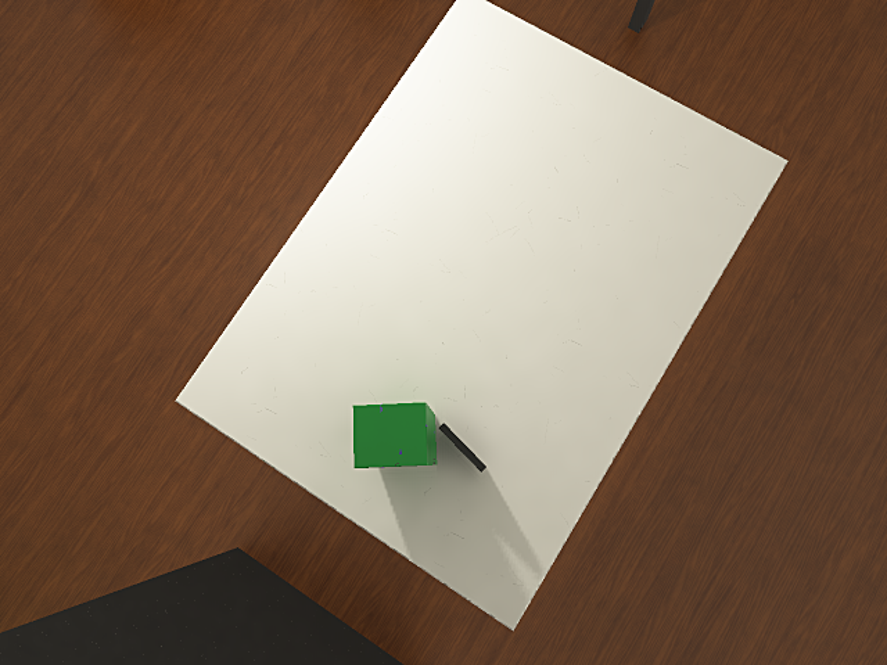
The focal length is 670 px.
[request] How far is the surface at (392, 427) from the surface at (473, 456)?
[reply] 0.156 m
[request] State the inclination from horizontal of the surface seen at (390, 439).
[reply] 0°
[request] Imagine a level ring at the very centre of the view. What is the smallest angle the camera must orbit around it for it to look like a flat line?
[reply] 79°
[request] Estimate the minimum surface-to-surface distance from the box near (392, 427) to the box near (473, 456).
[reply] 0.006 m
